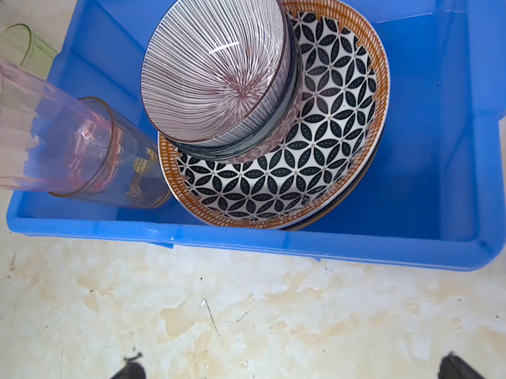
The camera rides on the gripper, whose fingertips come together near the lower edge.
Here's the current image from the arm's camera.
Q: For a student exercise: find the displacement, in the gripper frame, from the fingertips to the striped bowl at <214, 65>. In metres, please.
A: 0.060 m to the left / 0.071 m up / 0.204 m forward.
